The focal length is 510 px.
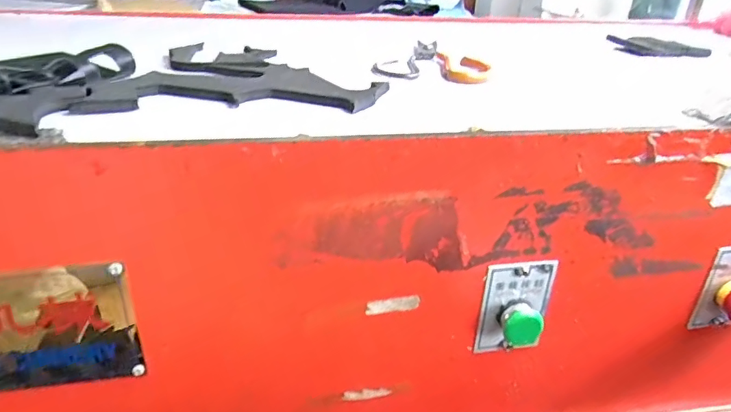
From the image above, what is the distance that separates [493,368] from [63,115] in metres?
0.405

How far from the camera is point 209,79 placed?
0.456m

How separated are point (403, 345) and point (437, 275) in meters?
0.081

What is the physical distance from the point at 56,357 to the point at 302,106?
0.257 metres

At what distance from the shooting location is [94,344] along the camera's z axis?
37.3 centimetres

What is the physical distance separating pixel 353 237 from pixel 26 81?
0.277 m

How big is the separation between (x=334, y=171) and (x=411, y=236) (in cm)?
8.0

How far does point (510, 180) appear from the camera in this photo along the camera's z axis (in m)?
0.374

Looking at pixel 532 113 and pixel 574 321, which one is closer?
pixel 574 321

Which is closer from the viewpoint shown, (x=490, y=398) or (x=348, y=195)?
(x=348, y=195)

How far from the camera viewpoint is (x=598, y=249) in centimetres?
41.7

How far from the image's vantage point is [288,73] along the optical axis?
466 millimetres

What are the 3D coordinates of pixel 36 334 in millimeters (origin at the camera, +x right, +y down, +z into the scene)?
(-228, 89, 356)

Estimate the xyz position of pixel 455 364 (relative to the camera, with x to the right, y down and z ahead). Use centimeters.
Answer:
(7.9, 14.0, 45.1)

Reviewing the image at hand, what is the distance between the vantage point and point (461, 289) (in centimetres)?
41.1

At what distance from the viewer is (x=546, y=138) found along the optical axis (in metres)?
0.361

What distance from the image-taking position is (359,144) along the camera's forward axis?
33.7cm

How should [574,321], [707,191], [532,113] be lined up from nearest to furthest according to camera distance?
[707,191] < [574,321] < [532,113]

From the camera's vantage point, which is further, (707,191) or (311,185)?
(707,191)

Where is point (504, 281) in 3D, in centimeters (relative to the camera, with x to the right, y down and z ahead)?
(11.3, 6.1, 41.6)

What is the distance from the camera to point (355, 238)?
371mm

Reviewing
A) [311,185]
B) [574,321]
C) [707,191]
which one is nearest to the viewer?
[311,185]

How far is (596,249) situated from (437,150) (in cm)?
17.1
